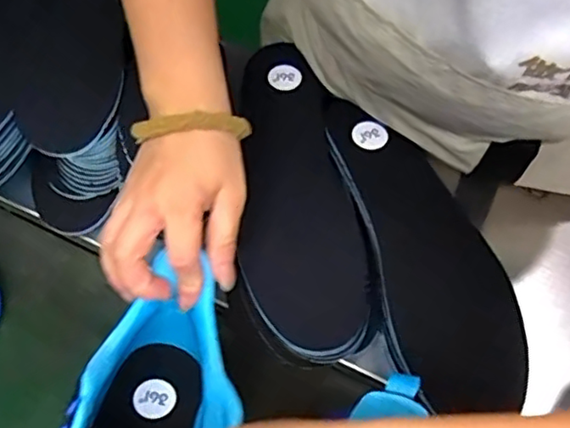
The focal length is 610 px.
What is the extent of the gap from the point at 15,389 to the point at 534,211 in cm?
42.4

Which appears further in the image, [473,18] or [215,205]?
[215,205]

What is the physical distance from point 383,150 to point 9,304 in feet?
1.007

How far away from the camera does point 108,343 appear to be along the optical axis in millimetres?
342

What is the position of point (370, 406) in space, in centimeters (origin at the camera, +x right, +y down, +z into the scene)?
(4.4, 9.9, 31.7)

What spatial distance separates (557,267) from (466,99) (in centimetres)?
31.9

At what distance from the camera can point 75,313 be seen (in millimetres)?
476

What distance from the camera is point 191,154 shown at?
344 millimetres

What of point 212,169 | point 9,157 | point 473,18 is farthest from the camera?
point 9,157

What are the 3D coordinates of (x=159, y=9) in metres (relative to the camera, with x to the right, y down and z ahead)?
(-0.072, -0.117, 0.347)

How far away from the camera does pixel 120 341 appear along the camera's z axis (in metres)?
0.346

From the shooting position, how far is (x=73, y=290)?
0.482 metres

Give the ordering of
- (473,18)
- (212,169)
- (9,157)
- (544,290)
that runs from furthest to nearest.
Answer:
(544,290)
(9,157)
(212,169)
(473,18)

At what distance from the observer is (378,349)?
0.441 metres

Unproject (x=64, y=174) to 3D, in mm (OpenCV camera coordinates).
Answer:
(-169, -30, 458)

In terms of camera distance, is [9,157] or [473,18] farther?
[9,157]

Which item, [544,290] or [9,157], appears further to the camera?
[544,290]

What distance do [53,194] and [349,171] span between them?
0.231 metres

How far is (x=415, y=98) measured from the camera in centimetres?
32.6

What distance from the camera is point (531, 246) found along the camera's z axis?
0.488 metres

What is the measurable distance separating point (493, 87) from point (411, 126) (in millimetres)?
168

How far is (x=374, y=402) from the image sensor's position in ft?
1.035

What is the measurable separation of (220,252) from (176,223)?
0.038m
